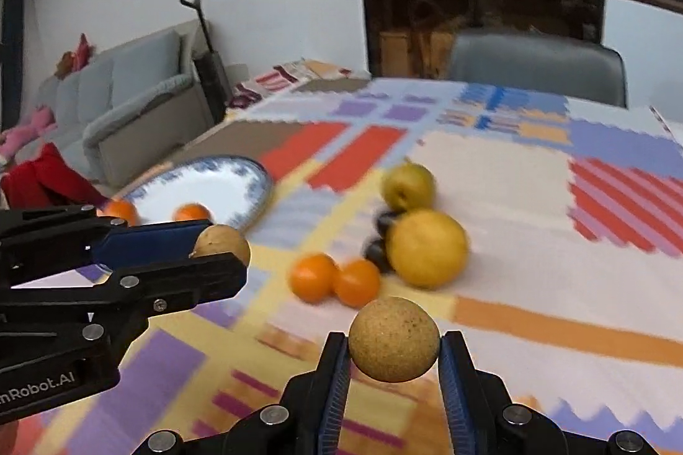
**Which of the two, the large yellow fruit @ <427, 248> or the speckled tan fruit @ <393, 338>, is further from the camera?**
large yellow fruit

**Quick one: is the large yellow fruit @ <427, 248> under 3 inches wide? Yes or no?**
yes

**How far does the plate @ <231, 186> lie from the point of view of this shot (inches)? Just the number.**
15.4

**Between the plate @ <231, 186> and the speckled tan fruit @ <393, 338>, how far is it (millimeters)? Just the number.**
343

